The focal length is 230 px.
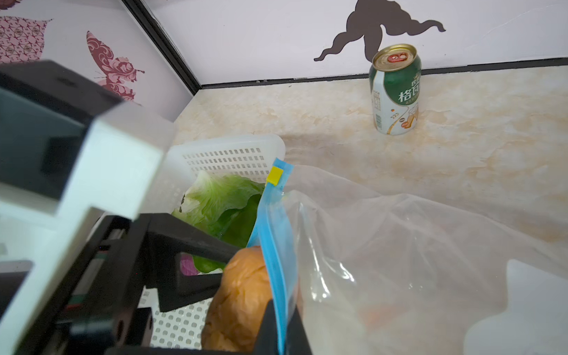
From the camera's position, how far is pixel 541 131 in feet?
0.998

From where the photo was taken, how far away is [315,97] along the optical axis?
0.516m

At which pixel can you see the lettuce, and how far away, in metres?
(219, 206), 0.293 metres

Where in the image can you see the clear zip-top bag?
[426, 248]

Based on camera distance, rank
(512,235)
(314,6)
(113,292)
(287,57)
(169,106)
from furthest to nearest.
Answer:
1. (169,106)
2. (287,57)
3. (314,6)
4. (512,235)
5. (113,292)

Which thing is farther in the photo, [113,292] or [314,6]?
[314,6]

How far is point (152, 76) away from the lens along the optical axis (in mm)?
700

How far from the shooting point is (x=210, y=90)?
733 mm

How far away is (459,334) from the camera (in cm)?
23.2

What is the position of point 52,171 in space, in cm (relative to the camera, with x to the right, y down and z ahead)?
(-6.4, -0.2, 6.3)

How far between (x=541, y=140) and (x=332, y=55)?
0.381 m

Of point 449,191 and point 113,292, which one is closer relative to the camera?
point 113,292

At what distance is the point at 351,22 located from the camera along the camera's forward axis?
46.6cm

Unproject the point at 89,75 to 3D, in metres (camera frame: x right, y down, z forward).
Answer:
(-0.490, -0.240, 0.580)

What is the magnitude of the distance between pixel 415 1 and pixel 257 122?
0.358m

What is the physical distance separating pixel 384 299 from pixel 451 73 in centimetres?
37.7

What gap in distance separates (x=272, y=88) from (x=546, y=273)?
56.0 cm

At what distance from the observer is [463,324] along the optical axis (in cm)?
23.4

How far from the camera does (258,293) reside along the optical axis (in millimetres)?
104

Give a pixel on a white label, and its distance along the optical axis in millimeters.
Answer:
[534, 321], 218 millimeters
